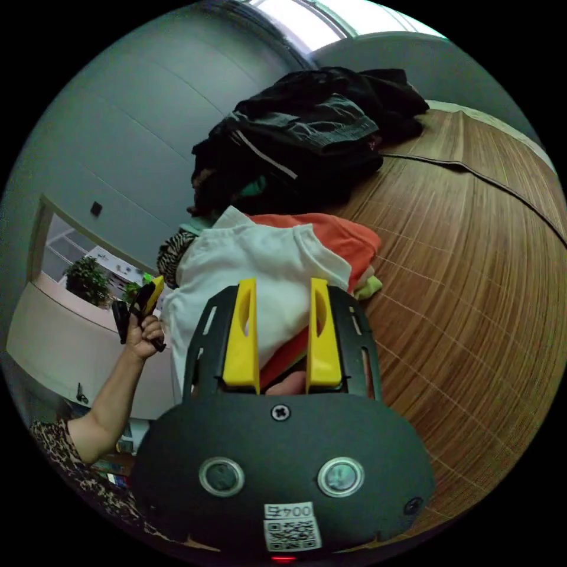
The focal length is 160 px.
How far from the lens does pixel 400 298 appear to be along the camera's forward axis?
20.0 cm

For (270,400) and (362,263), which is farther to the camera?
(362,263)

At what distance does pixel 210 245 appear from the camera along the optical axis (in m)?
0.303

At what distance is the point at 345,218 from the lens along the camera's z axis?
12.26 inches

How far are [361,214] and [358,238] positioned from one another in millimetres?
139

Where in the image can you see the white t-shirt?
(260, 260)

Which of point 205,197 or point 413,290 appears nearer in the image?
point 413,290

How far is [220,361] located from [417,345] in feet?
0.737

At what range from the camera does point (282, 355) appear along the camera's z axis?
20.5cm

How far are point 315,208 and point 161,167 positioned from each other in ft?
4.918

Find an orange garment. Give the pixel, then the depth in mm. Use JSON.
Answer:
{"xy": [337, 236], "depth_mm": 215}

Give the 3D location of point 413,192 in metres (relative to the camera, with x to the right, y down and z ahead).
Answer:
(0.256, -0.190, 0.237)

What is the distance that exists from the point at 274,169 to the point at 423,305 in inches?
17.05

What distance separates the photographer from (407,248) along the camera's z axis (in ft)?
0.710

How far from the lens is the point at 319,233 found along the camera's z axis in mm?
237

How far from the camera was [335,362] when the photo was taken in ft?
0.216

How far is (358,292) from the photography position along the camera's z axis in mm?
207

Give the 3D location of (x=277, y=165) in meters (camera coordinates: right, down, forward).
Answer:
(-0.019, -0.305, 0.344)

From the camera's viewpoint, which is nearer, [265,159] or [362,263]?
[362,263]

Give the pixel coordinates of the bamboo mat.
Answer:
[472,284]
